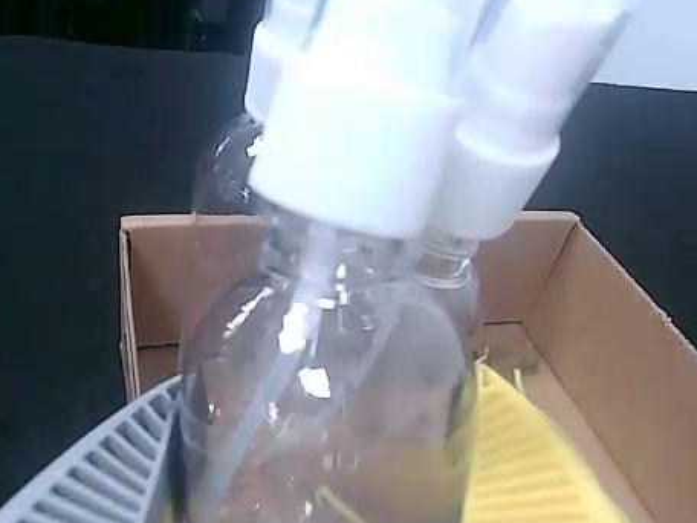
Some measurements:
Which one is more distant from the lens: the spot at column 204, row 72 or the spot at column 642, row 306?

the spot at column 204, row 72

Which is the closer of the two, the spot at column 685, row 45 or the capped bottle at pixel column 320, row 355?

the capped bottle at pixel column 320, row 355

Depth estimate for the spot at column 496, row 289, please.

260 mm

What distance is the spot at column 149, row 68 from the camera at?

409 mm

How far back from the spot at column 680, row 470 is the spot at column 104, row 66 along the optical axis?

187 mm

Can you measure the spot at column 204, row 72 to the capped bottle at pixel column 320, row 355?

361 mm

